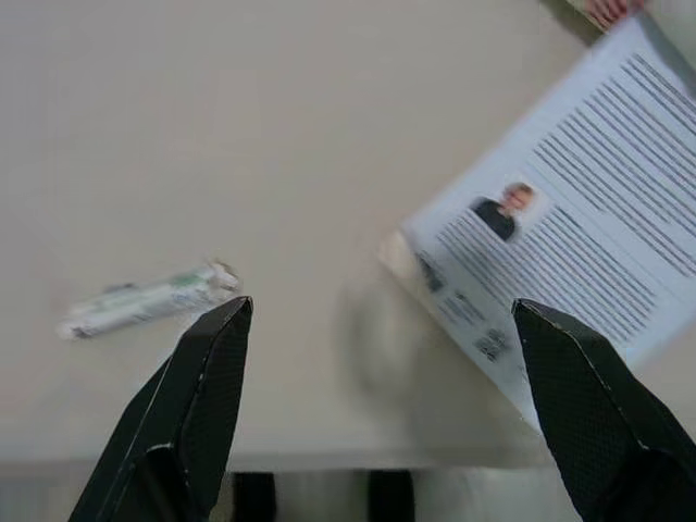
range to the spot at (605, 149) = 0.253 m
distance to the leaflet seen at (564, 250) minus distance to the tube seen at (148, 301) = -0.062 m
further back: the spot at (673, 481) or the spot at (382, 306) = The spot at (382, 306)
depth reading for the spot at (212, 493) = 0.077 m
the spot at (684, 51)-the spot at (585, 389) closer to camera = The spot at (585, 389)
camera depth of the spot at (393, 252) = 0.285 m
